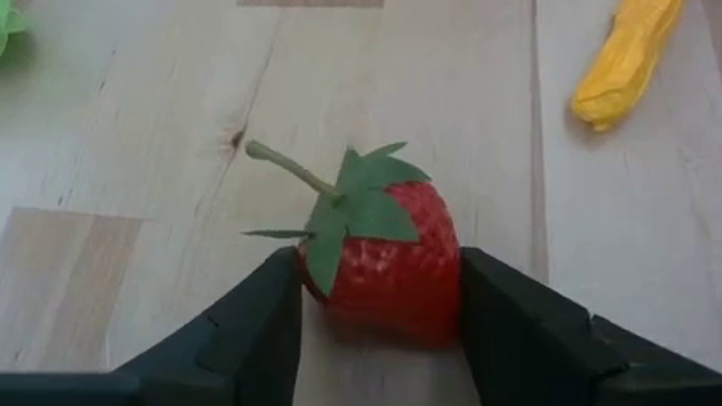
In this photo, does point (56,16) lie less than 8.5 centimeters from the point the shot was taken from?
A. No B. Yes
A
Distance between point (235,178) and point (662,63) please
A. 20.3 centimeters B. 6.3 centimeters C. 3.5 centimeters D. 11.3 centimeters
D
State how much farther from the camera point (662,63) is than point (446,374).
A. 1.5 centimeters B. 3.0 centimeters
B
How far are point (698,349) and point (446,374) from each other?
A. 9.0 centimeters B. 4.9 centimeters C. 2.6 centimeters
B
